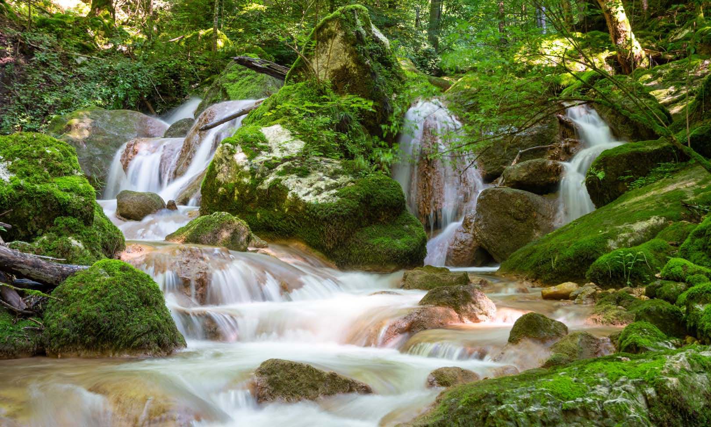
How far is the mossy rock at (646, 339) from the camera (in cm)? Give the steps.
Edges: (617, 350), (674, 344)
Real size ≈ 38.8 cm
Size in pixels = √((674 − 617)² + (350 − 344)²) = 57 px
Focal length ≈ 480 px
Depth = focal length × real size ÷ size in pixels = 480 × 38.8 ÷ 57 = 326.7 cm
